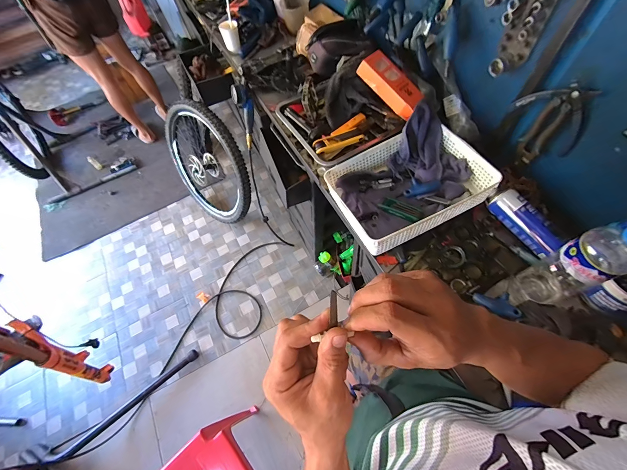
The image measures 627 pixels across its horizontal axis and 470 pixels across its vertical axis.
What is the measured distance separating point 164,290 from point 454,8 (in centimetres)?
172.6

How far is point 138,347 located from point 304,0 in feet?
5.895

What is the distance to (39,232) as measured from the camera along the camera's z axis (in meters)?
1.812

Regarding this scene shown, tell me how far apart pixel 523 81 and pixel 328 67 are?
54.4cm

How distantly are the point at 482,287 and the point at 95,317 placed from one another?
187.1 centimetres

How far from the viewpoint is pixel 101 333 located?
1.493 m

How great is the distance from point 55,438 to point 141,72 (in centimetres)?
209.1

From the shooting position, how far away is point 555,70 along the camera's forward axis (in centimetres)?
54.3

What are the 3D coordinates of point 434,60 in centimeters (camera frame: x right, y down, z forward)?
(31.2, -45.1, 74.1)

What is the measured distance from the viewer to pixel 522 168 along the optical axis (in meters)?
0.686

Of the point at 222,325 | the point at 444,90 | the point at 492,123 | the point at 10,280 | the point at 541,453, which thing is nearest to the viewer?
the point at 541,453

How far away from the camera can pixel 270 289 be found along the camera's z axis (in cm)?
154.9

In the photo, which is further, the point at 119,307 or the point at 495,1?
the point at 119,307

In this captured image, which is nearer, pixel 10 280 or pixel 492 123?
pixel 492 123

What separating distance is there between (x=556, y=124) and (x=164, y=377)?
1728 millimetres

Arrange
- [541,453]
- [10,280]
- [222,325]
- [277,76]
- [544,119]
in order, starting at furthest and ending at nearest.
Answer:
[10,280] → [222,325] → [277,76] → [544,119] → [541,453]

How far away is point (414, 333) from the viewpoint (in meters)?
0.218

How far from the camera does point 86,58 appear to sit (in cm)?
162.3

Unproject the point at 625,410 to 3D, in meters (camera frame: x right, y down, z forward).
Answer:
(0.288, 0.163, 0.263)

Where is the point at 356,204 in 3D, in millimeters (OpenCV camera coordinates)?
(111, -77, 732)

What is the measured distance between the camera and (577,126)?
0.547 meters

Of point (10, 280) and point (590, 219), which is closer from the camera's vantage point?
point (590, 219)

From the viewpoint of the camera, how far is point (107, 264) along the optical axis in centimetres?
169.1
